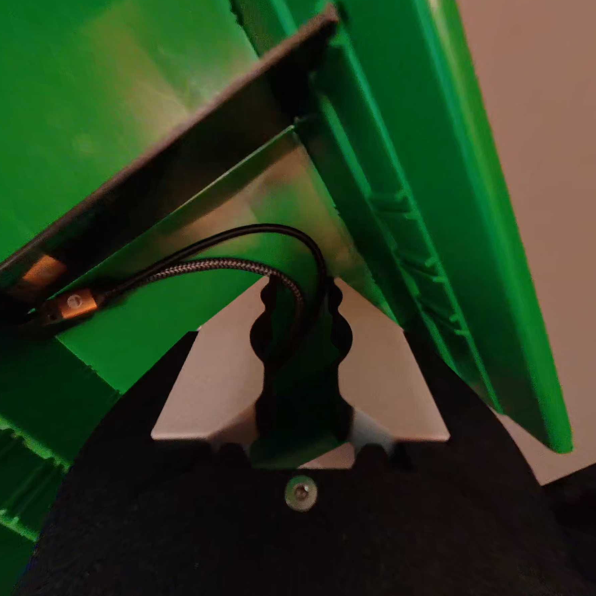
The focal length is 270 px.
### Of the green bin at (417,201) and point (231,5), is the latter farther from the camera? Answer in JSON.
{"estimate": true}

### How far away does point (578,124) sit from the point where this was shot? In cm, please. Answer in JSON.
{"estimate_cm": 14.3}

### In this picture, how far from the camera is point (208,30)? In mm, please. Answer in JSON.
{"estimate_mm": 123}

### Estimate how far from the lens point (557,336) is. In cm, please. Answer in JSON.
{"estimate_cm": 18.6}

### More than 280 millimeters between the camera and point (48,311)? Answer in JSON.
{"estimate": false}

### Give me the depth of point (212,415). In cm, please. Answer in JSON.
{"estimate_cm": 6.7}

